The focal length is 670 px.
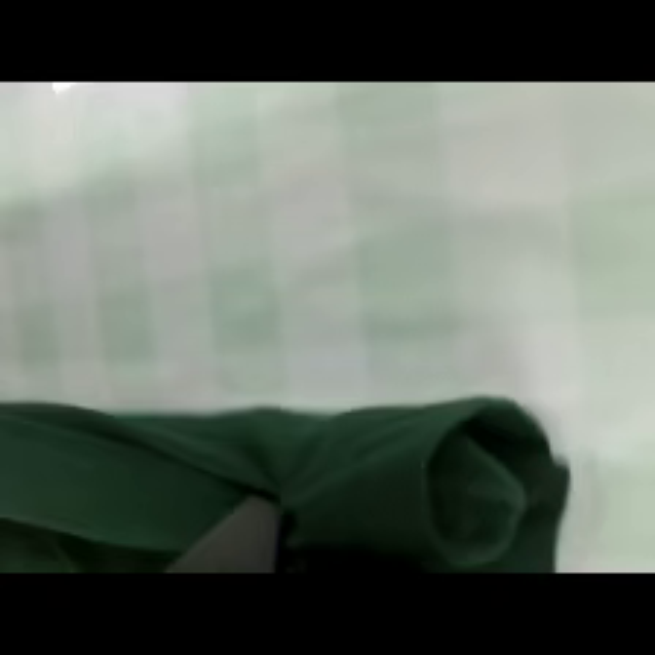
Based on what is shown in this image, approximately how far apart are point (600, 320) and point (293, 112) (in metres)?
0.138

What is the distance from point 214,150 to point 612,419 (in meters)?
0.188

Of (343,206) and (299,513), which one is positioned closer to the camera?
(299,513)

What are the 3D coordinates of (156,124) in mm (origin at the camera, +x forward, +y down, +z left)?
(306, -109, 58)

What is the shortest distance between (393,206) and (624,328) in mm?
87

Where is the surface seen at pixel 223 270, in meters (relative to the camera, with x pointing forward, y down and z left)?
(0.291, -0.041, 0.026)

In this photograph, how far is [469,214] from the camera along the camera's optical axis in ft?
0.740

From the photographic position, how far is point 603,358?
20.8 centimetres

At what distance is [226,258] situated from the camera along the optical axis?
0.948 ft

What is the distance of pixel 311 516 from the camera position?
0.541ft

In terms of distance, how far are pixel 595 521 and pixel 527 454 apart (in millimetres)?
29

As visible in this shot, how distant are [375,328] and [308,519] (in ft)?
0.340

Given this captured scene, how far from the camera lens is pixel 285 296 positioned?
0.900 ft

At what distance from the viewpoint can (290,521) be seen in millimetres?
186

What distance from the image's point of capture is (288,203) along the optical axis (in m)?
0.268

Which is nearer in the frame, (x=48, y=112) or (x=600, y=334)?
(x=600, y=334)

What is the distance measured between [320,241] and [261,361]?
5.8 cm

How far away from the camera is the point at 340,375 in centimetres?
26.4

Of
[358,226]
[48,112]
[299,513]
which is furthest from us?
[48,112]

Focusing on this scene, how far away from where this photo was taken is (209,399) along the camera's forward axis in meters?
0.310

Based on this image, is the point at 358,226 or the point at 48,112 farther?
the point at 48,112

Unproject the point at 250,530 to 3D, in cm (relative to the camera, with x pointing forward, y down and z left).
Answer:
(15.0, 3.7, 0.8)

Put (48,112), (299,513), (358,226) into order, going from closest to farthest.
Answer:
(299,513) < (358,226) < (48,112)
